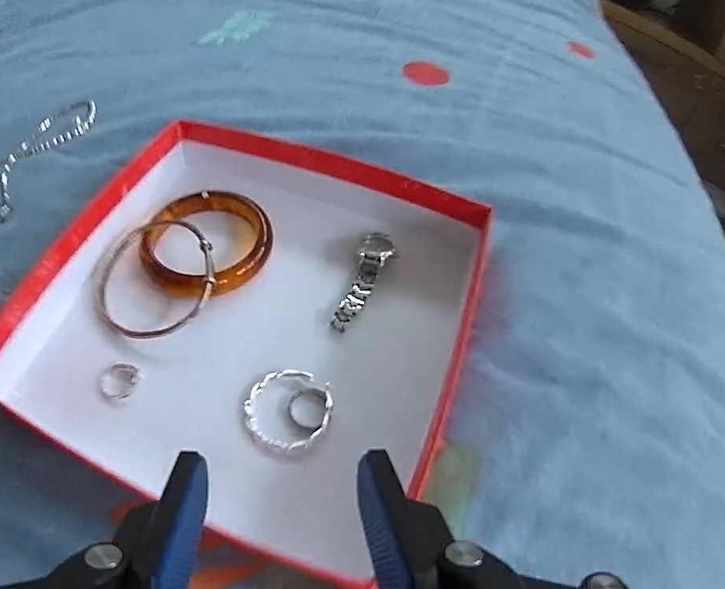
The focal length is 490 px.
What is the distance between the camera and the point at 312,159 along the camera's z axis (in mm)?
281

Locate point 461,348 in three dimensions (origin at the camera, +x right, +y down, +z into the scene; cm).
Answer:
(4.3, 2.2, 20.7)

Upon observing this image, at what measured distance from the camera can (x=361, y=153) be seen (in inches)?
12.88

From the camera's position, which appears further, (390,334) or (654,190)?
(654,190)

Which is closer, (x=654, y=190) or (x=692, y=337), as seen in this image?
(x=692, y=337)

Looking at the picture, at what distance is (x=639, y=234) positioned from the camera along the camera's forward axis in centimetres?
32.3

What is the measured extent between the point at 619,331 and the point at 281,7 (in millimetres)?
482

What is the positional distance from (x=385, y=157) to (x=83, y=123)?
236 mm

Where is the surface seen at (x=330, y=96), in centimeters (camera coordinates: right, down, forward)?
(-2.1, -16.1, 37.3)

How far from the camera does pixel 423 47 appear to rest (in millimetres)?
461

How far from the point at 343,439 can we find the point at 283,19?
455mm

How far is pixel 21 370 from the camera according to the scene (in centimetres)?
20.4

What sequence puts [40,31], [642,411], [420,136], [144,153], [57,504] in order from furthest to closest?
[40,31], [420,136], [144,153], [642,411], [57,504]

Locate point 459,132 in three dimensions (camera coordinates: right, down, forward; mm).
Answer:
(78, -125, 360)

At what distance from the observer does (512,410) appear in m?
0.22

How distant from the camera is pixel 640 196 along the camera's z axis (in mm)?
357

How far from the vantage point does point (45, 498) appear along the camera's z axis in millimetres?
171

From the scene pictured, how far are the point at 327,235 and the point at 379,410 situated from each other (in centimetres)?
11.2

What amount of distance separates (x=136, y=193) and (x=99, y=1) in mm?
451

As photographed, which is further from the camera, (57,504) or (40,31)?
(40,31)

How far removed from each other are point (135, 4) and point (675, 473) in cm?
69.4

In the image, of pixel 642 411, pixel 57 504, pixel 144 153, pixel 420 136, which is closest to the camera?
pixel 57 504

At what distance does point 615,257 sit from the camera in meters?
0.30
